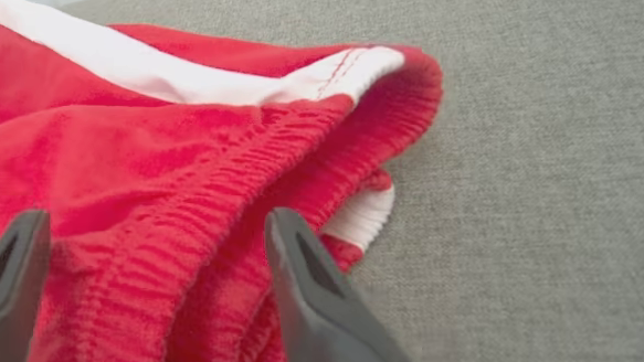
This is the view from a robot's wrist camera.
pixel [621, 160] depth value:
15.7 cm
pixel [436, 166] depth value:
16.3 cm
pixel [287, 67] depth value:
15.4 cm
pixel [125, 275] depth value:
9.6 cm
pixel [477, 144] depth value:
16.7 cm
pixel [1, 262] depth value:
8.1 cm
